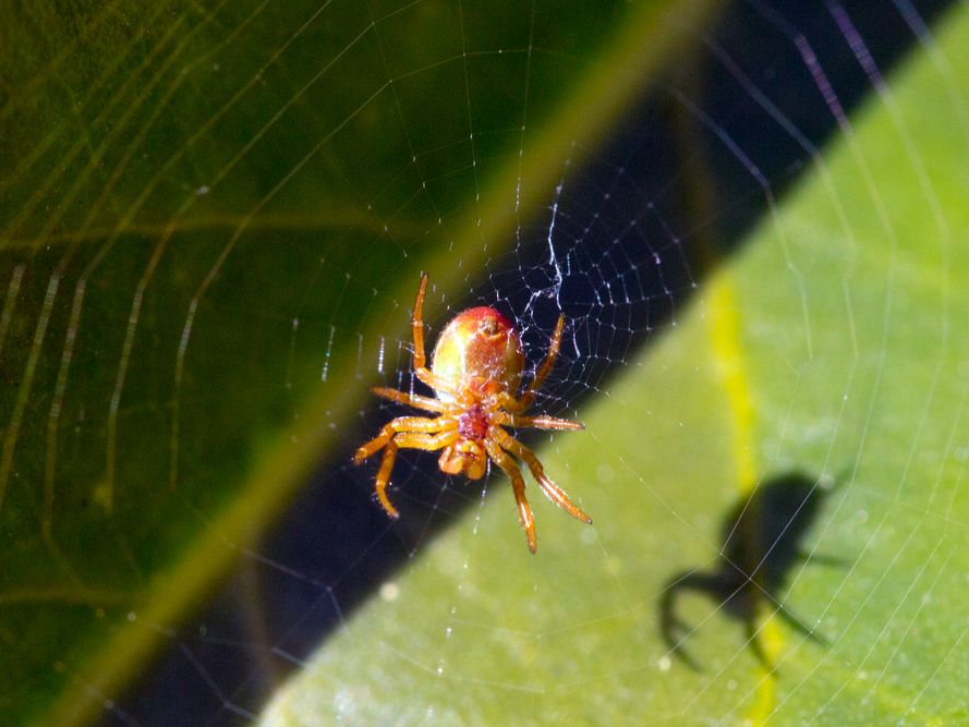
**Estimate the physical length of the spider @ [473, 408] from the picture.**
1.1 centimetres

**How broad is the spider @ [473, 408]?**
0.7 centimetres

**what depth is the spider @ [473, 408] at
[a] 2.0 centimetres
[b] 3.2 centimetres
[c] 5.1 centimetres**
c

